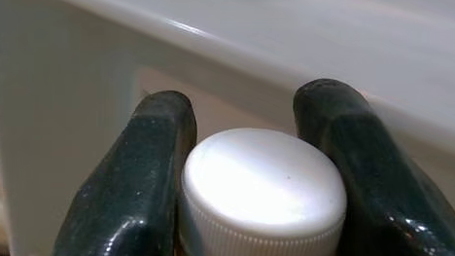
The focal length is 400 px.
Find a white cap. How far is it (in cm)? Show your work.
Position in the image: (262, 197)
Opposite edges: (179, 214), (340, 228)
Span in pixels = sqrt((340 - 179)^2 + (228 - 214)^2) = 162 px
Actual span ≈ 2.5 cm
Distance = focal length * actual span / span in pixels = 400 * 2.5 / 162 = 6.2 cm
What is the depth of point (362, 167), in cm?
6.4
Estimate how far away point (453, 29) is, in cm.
13.4
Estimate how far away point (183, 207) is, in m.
0.064
